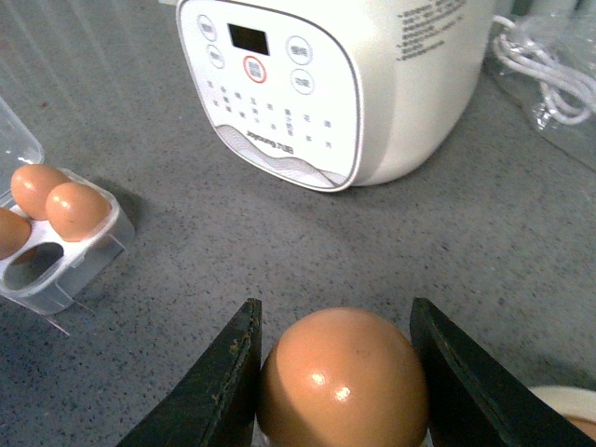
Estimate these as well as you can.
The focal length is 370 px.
quick check: the spot at (389, 215) or the spot at (435, 290) closer to cam? Answer in JSON.
Answer: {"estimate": "spot at (435, 290)"}
quick check: the spot at (123, 311) or the spot at (320, 113) closer to cam? Answer in JSON.
Answer: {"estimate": "spot at (320, 113)"}
Find the depth of the spot at (463, 27). (in millimeters) Answer in JSON.
Answer: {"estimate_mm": 212}
What's the distance to the spot at (17, 404) from the camera position? (in millimeters) Answer in JSON.
Answer: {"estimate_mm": 234}
